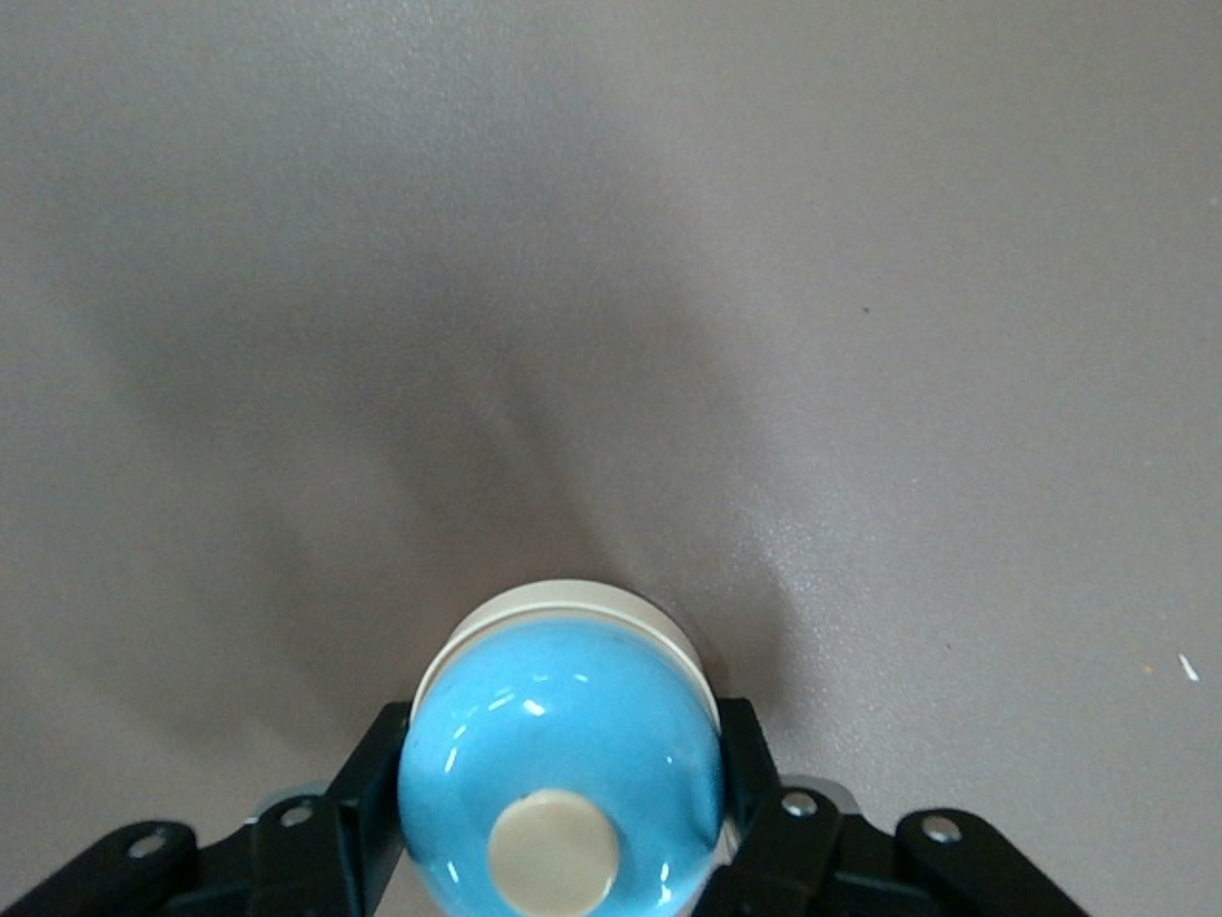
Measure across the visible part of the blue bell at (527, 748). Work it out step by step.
Physical span ≈ 5.4 cm
Endpoints: (401, 748), (718, 748)
Span in pixels = 718 - 401 = 317 px
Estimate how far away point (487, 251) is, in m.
0.147
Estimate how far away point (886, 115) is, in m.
0.147
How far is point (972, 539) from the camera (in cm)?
15.3
